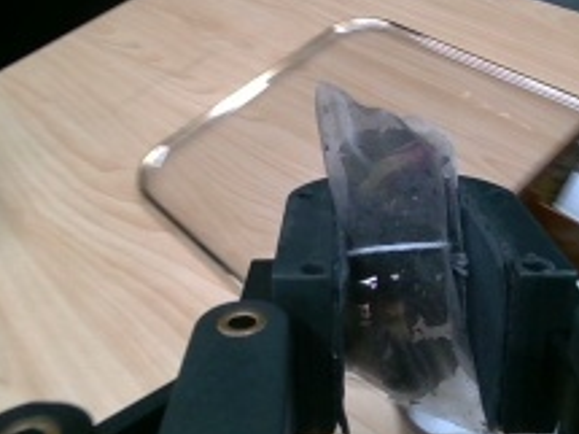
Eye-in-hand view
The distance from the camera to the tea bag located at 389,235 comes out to 89 millimeters.
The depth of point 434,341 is 88 millimeters.
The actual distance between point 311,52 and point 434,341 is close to 426 millimeters.
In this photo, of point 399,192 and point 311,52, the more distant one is point 311,52.
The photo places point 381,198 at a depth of 91 millimeters.
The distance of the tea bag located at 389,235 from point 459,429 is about 164 millimeters.
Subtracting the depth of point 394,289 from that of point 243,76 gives 394 millimeters.
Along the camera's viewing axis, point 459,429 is 224 millimeters out.
